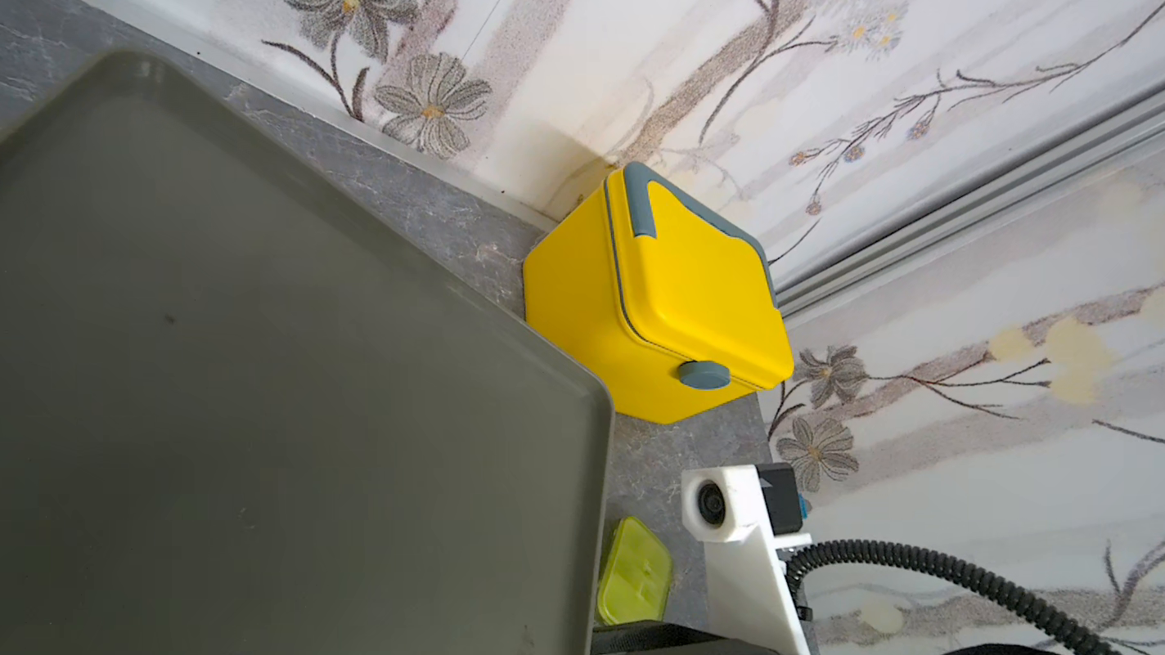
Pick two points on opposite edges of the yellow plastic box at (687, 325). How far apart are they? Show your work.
Actual size ≈ 22.9 cm
Endpoints: (571, 213), (754, 390)
Apparent size = √((754 − 571)² + (390 − 213)²) = 255 px
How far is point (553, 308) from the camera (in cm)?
49.5
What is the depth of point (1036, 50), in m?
0.538
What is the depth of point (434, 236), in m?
0.507
